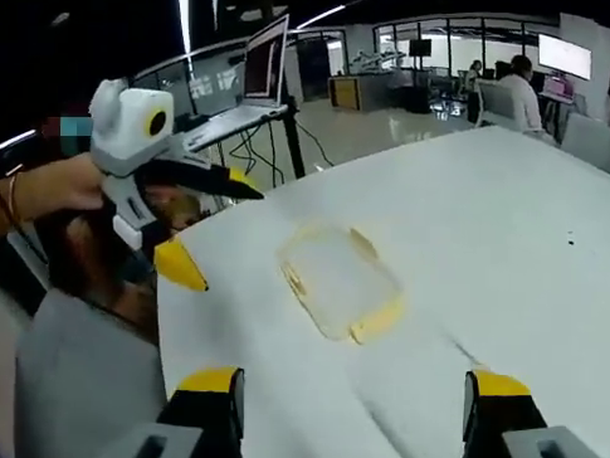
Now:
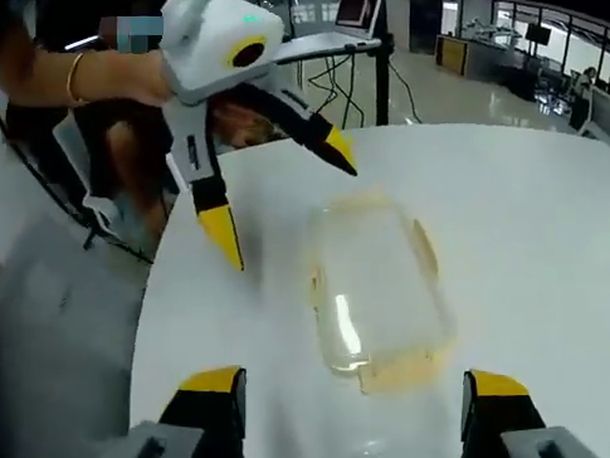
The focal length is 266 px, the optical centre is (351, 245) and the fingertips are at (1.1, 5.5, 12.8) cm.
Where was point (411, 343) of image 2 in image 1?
[377, 303]
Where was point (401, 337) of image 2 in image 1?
[369, 302]
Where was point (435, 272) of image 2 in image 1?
[377, 257]
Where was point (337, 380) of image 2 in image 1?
[337, 342]
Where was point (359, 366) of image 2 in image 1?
[349, 328]
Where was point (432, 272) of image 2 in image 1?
[374, 258]
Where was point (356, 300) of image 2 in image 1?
[329, 290]
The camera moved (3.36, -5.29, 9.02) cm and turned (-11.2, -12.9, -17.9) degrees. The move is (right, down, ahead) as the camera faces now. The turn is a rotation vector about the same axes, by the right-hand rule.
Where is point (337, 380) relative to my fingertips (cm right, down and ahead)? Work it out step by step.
Match in image 1: (337, 342)
Lens distortion: too large to triangulate
Depth by eye ≈ 18.0 cm
Right of the camera ≈ -1.0 cm
Down from the camera ≈ 10.1 cm
Offset = (right, down, depth) - fingertips = (-1.0, 10.1, 18.0) - (1.1, 5.5, 12.8) = (-2.1, 4.6, 5.2) cm
Between the fingers? no
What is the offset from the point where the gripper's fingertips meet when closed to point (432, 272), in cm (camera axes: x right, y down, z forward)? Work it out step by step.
Match in image 1: (374, 258)
Lens distortion: small
Corrected for the turn = (374, 258) rotated by (11.2, 12.9, 17.9) degrees = (439, 222)
Parallax in y = 222 - 272 = -50 px
Pixels from centre = 222 - 245 = -23 px
Depth = (focal length × move down - pixels from centre × move ahead) / parallax = (266 × (-5.29) - (-23) × 9.02) / (-50) = (-1407.14 - (-207.46)) / (-50) = -1199.68 / (-50) = 24.0 cm
Right of the camera ≈ 7.6 cm
Down from the camera ≈ 2.5 cm
Offset = (right, down, depth) - fingertips = (7.6, 2.5, 24.0) - (1.1, 5.5, 12.8) = (6.5, -3.0, 11.2) cm
Between the fingers? no
